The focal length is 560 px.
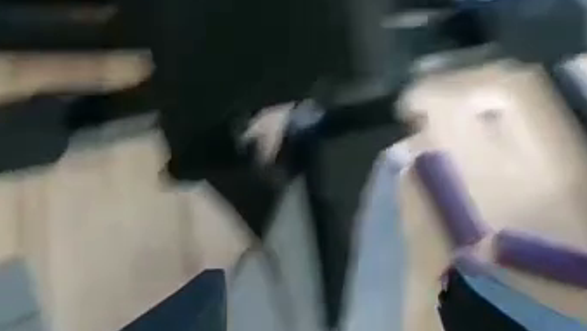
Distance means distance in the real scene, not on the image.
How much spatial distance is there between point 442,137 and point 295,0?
1.240ft

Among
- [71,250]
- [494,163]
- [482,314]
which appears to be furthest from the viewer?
[494,163]

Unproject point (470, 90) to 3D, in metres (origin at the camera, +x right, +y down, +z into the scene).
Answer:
(0.162, -0.068, 0.520)

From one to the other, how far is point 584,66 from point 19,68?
1.748ft

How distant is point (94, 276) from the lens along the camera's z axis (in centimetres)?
33.2

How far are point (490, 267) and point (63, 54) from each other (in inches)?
14.10

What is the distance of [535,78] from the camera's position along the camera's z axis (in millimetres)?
554

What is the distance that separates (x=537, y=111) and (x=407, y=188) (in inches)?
7.12

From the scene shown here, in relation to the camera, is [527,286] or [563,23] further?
[527,286]

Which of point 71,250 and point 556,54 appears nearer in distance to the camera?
point 556,54

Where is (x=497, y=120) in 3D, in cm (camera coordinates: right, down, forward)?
(18.2, -4.0, 50.4)

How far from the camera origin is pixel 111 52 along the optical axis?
444mm

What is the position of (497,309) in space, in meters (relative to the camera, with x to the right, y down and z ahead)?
(0.031, 0.022, 0.083)

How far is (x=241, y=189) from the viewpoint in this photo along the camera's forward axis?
0.174m

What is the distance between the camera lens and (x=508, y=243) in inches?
16.06

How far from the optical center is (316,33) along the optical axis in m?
0.121

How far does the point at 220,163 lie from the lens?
167 mm

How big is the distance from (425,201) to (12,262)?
286mm

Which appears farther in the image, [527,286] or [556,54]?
[527,286]

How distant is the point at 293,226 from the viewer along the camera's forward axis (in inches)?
7.21

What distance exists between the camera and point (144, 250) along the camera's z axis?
0.350 m

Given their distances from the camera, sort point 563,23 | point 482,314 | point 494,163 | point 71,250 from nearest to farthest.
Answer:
point 482,314 → point 563,23 → point 71,250 → point 494,163

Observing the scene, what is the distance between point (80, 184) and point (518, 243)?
312 millimetres
